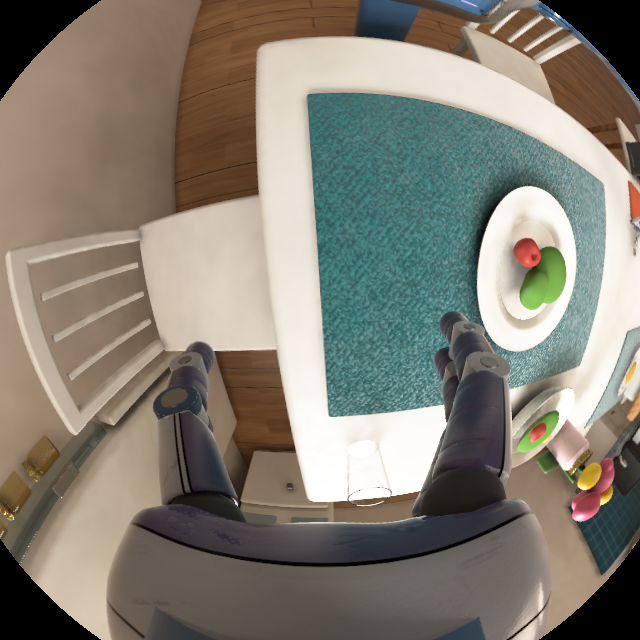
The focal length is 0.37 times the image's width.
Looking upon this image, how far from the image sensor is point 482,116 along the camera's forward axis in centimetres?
17.8

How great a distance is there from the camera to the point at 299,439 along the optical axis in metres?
0.381

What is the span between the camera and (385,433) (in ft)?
1.221

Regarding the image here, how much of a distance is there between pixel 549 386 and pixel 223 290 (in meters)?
0.870

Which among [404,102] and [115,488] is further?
[115,488]

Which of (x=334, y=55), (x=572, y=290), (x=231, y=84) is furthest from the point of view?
(x=231, y=84)

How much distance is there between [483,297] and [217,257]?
58.1 centimetres

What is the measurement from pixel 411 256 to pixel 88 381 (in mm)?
874

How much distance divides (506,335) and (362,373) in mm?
233

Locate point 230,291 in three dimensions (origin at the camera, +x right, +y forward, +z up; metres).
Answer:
(-0.237, 0.584, 0.075)

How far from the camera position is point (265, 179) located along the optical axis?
0.781ft

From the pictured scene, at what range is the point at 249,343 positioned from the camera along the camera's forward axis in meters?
0.637

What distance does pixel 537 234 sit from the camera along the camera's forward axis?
0.749 feet

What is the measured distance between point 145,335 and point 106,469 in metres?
0.542

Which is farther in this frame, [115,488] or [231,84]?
[231,84]

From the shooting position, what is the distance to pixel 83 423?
0.285 meters

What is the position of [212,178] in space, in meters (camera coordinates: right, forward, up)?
(-0.506, 0.880, 0.667)

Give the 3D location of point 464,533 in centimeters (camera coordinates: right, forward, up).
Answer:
(2.1, 1.9, -3.1)

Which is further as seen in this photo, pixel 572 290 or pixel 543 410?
pixel 543 410

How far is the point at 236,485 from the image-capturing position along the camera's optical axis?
1337 mm

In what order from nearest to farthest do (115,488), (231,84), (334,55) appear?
(334,55) < (115,488) < (231,84)

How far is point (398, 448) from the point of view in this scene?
0.389 m

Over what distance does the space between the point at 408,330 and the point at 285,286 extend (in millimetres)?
168
